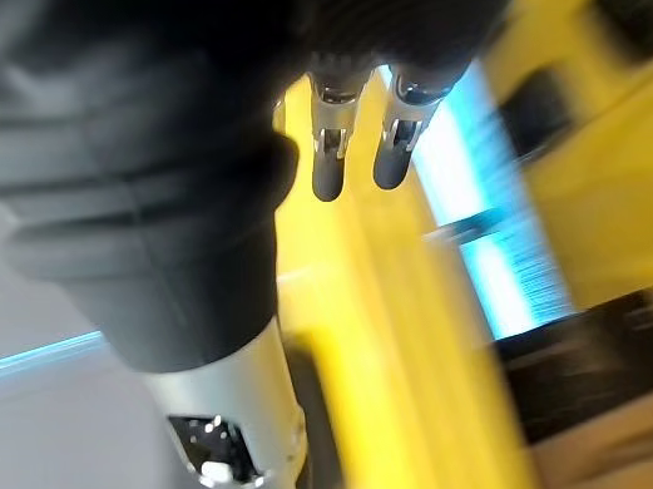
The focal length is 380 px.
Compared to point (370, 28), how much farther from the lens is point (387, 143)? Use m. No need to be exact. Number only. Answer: 0.07
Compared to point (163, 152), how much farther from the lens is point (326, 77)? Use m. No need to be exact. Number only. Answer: 0.07
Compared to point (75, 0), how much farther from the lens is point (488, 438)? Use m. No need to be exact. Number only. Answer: 0.19
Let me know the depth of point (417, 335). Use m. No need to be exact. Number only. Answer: 0.22
